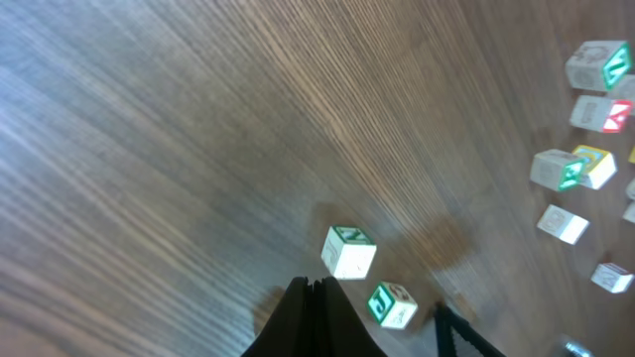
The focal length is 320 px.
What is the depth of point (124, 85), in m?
0.175
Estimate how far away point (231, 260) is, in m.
0.242
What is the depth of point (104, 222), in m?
0.199
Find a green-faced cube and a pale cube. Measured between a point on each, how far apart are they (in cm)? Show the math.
Green-faced cube: at (559, 165), depth ~ 29.8 cm
Pale cube: at (561, 223), depth ~ 34.6 cm
Difference across the image ~ 7.3 cm
Depth difference = 34.6 - 29.8 = 4.8 cm
Distance = sqrt(difference across the image**2 + depth difference**2) = sqrt(7.3**2 + 4.8**2) = 8.7 cm
